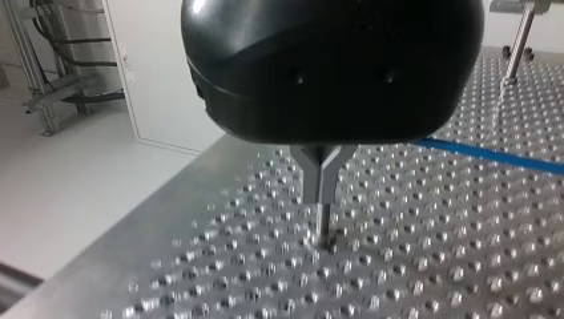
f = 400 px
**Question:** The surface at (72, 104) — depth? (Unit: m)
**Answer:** The surface at (72, 104) sits about 1.99 m away.

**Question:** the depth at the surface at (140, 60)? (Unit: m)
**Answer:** It's 1.53 m away.

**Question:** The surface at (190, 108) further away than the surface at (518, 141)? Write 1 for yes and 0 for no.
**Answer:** 1

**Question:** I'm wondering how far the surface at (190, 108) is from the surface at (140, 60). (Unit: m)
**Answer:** Approximately 0.25 m.

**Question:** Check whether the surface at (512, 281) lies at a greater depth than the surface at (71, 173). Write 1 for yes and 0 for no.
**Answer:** 0

